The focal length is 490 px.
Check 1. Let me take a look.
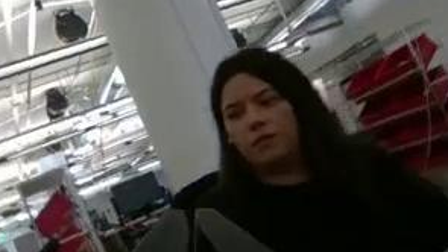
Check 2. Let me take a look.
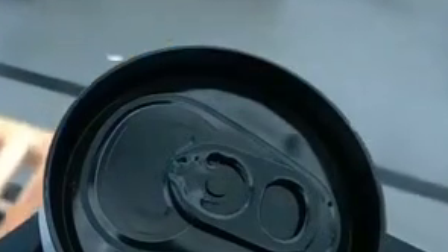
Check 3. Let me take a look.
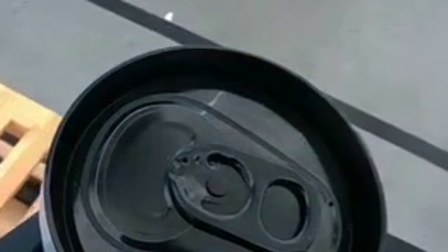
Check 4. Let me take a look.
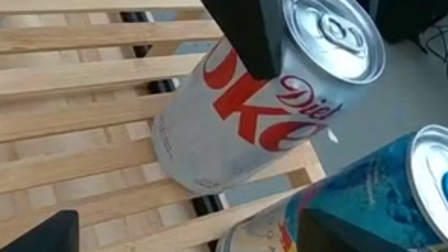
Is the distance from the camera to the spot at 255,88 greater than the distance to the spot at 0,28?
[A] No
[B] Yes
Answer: [A] No
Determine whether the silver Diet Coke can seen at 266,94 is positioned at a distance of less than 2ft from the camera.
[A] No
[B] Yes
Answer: [B] Yes
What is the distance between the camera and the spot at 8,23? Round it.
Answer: 1ft
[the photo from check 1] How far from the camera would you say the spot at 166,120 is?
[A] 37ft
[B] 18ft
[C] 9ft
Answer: [C] 9ft
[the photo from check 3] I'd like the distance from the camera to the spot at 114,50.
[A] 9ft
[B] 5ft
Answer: [B] 5ft
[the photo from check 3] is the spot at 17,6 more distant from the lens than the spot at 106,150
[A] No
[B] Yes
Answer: [B] Yes
